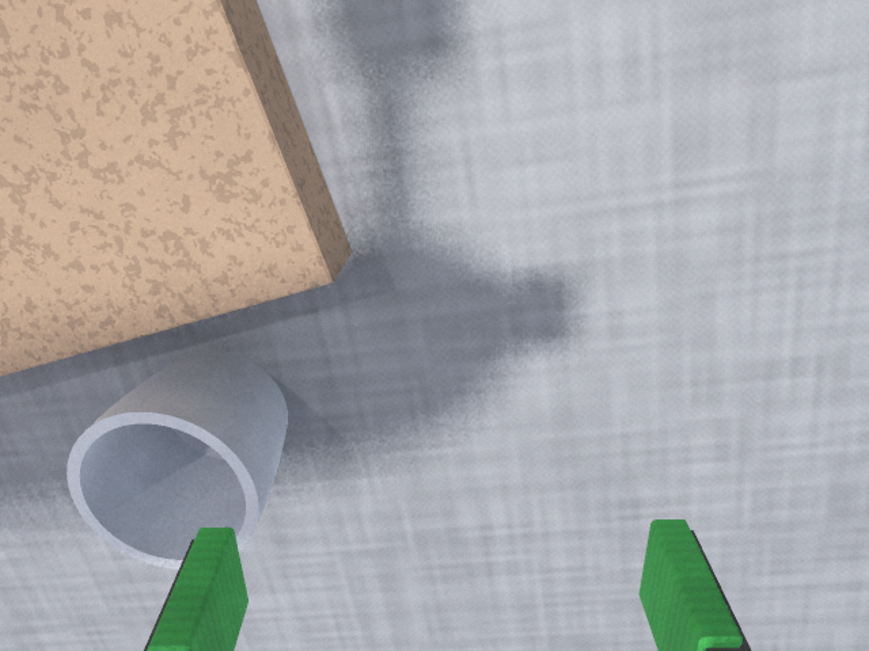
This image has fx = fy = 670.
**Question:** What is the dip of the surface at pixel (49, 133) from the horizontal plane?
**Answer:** 0°

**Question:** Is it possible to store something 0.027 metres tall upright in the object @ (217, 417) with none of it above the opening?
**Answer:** Yes

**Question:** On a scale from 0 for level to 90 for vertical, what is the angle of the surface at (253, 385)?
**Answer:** 82°

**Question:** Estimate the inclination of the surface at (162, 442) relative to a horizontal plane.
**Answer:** 81°

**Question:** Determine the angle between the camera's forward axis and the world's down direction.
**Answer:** 25°

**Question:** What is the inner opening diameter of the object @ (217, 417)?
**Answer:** 0.055 metres

